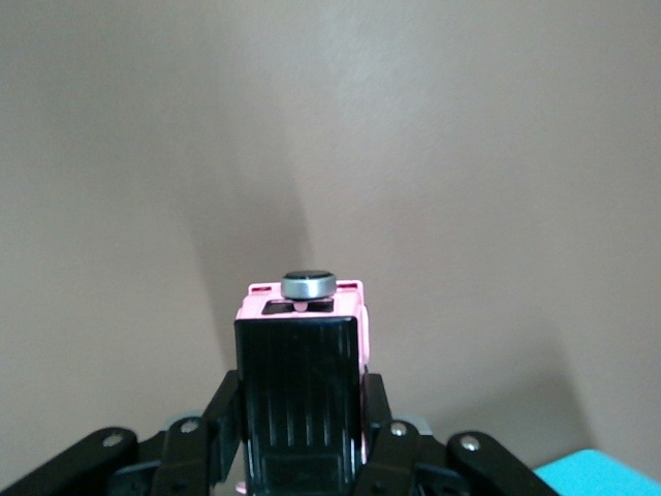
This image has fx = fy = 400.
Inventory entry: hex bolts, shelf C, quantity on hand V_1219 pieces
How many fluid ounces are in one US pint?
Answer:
16 fluid ounces
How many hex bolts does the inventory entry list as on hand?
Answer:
The entry lists V_1219 pieces on hand.
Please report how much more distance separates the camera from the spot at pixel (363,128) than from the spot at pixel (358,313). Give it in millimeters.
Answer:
The distance from the camera to the spot at pixel (363,128) exceeds that to the spot at pixel (358,313) by 108 millimeters.
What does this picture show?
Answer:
A black robotic gripper is in front of a pink object with a round silver and black part on top, against a plain greyish wall or surface, with a bit of bright blue at the lower right.
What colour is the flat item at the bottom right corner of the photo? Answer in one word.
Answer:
Blue
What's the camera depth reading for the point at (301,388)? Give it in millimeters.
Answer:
From the viewpoint of this photo, the point at (301,388) is 149 millimeters away.
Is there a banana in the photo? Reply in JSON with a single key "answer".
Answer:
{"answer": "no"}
